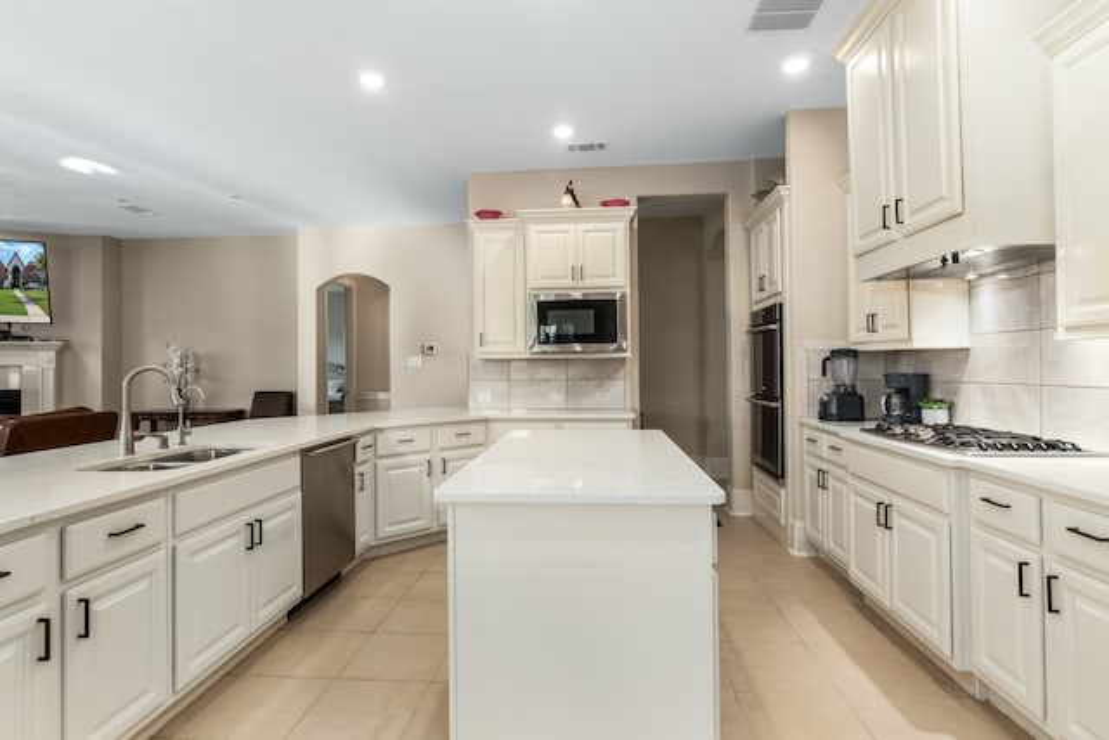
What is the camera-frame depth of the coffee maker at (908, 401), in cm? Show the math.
Edge pixels: (904, 372), (904, 422)
Actual size across the line of sight ≈ 27.5 cm
Apparent size = 422 - 372 = 50 px
Focal length ≈ 560 px
Depth = focal length * actual size / apparent size = 560 * 27.5 / 50 = 308.0 cm
